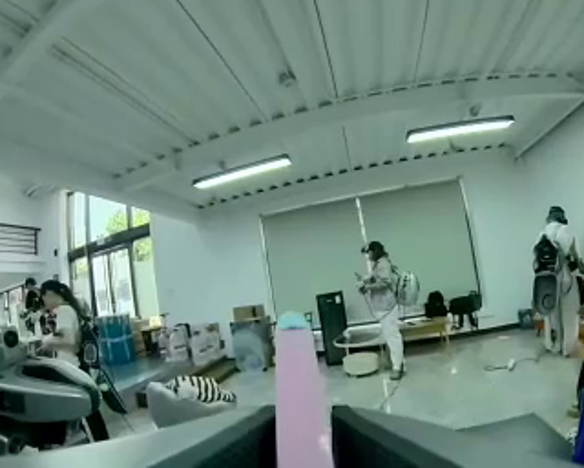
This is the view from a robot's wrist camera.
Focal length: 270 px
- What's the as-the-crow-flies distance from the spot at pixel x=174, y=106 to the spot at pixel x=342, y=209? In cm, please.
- 312.4 centimetres
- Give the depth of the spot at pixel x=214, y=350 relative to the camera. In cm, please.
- 443.9 centimetres
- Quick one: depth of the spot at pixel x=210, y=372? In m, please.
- 3.812 metres
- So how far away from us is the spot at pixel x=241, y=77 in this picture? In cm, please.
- 217.9 centimetres
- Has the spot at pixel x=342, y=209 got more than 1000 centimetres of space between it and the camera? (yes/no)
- no
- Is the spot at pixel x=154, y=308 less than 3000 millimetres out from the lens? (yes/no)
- no
